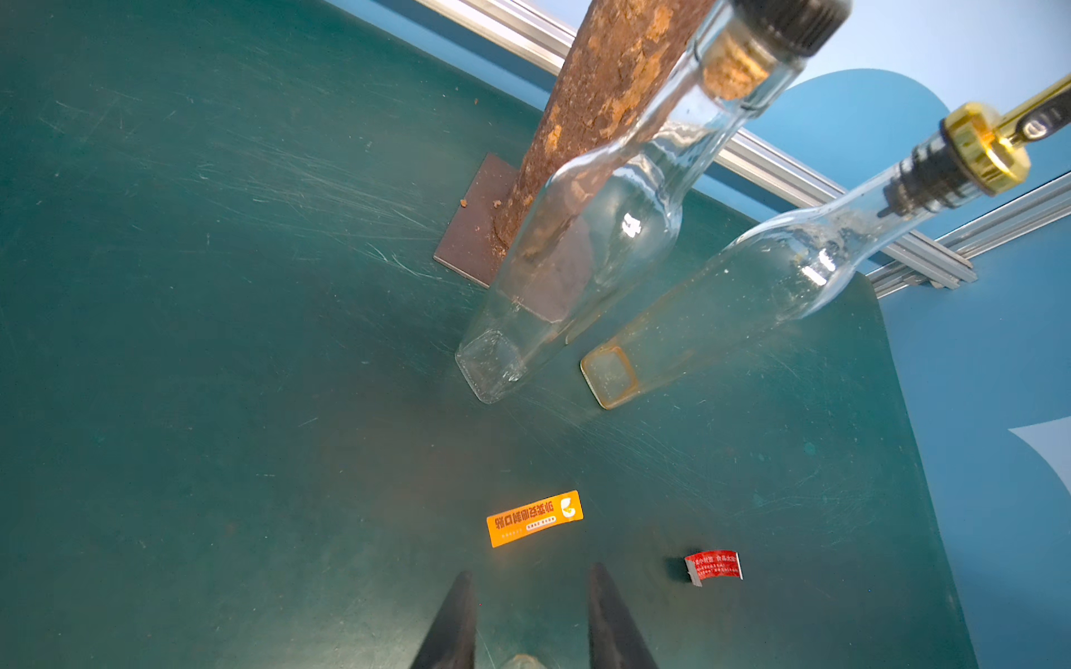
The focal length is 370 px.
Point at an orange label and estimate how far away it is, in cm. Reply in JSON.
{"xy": [522, 521], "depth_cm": 28.9}
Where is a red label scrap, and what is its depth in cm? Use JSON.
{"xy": [712, 563], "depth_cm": 33.3}
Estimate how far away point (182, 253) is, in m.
0.259
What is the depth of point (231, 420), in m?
0.241
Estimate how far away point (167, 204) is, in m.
0.264
